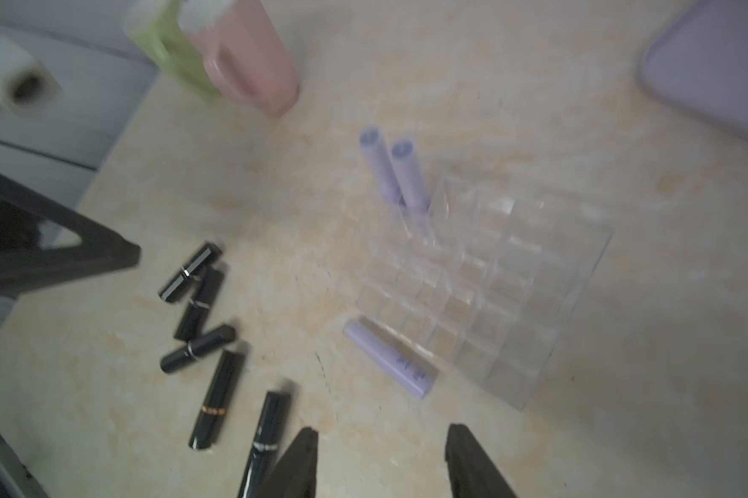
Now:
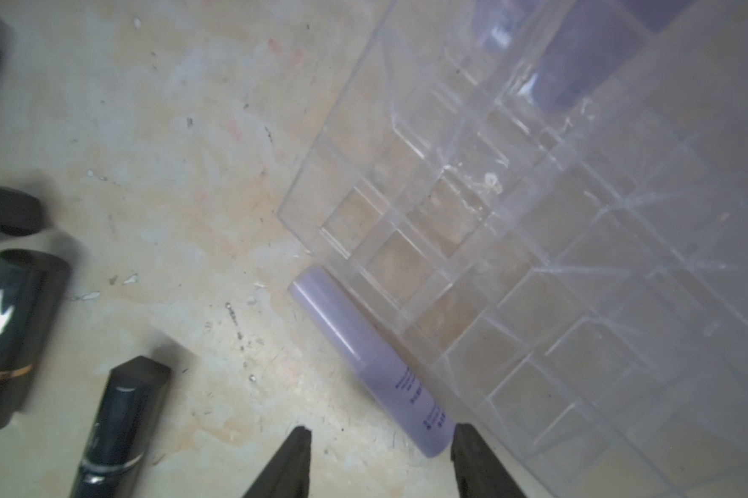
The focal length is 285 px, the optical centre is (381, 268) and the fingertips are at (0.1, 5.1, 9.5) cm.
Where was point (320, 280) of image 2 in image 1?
[356, 324]
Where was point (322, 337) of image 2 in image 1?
[362, 357]
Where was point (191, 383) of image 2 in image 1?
[300, 402]
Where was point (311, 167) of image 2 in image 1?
[346, 280]
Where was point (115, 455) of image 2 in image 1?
[269, 437]
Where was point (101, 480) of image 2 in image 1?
[265, 455]
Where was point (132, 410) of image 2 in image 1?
[277, 410]
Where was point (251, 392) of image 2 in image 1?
[330, 399]
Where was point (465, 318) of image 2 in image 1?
[427, 326]
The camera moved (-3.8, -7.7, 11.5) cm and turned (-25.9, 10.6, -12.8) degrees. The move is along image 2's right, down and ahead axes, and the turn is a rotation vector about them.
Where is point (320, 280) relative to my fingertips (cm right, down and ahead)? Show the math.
Same point in image 1: (356, 324)
Lens distortion: small
Without the rotation = (356, 324) rotated by (25.9, -10.6, 12.8) degrees = (302, 179)
Disparity in y = 179 - 280 = -101 px
Pixels from centre = 179 - 268 = -89 px
Depth = (focal length · move down - pixels from centre · move ahead) / disparity = (285 · (-7.7) - (-89) · 11.5) / (-101) = (-2194.5 - (-1023.5)) / (-101) = -1171 / (-101) = 11.6 cm
Right of the camera = (x - centre x) · depth / focal length = (320 - 381) · 11.6 / 285 = -2.5 cm
Down from the camera = (y - centre y) · depth / focal length = (280 - 268) · 11.6 / 285 = 0.5 cm
Offset = (right, down, depth) - fingertips = (-2.5, 0.5, 11.6) - (0.1, 5.1, 9.5) = (-2.6, -4.6, 2.1) cm
Would the fingertips close on that exact spot? no
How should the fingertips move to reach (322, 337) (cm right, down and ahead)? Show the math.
Same point in image 1: (362, 357)
Lens distortion: small
Without the rotation = (362, 357) rotated by (25.9, -10.6, 12.8) degrees = (304, 214)
Disparity in y = 214 - 337 = -123 px
Pixels from centre = 214 - 268 = -54 px
Depth = (focal length · move down - pixels from centre · move ahead) / disparity = (285 · (-7.7) - (-54) · 11.5) / (-123) = (-2194.5 - (-621)) / (-123) = -1573.5 / (-123) = 12.8 cm
Right of the camera ≈ -2.6 cm
Down from the camera ≈ 2.8 cm
Offset = (right, down, depth) - fingertips = (-2.6, 2.8, 12.8) - (0.1, 5.1, 9.5) = (-2.7, -2.3, 3.3) cm
Would the fingertips close on that exact spot? no
